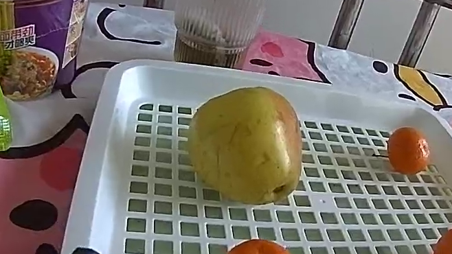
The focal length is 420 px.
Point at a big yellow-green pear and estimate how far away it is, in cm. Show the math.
Pixel: (244, 136)
Opposite edges: (242, 88), (245, 202)
Size in the image = √((245 − 242)² + (202 − 88)²) = 114 px
Real size ≈ 6.7 cm
Distance from the camera = focal length × real size / size in the image = 420 × 6.7 / 114 = 24.7 cm
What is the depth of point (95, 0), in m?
1.457
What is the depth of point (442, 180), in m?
0.355
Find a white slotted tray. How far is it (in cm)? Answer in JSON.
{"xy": [358, 226], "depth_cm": 28.0}
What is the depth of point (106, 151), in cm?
23.6
